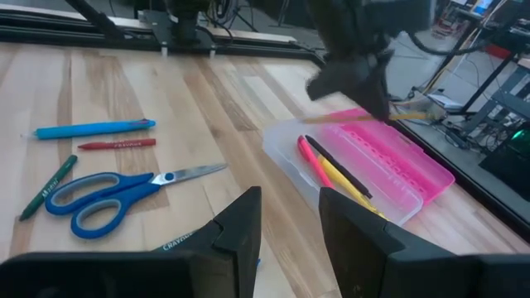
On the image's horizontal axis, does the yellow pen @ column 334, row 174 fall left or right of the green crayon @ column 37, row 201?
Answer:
right
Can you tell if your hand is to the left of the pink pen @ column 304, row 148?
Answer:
yes
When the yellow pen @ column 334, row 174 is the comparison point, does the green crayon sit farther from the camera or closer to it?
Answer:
closer
